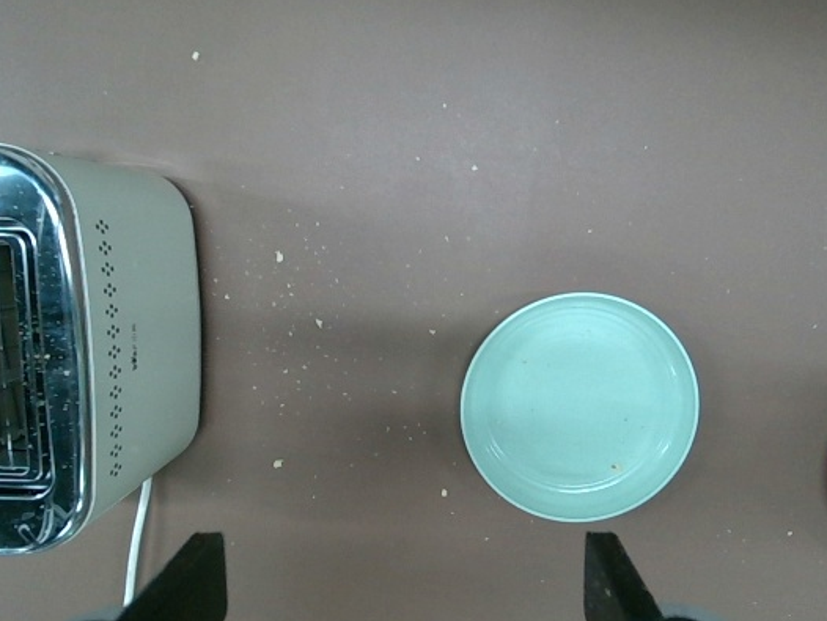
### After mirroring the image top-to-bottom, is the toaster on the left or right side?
left

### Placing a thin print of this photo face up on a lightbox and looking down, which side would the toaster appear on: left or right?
left

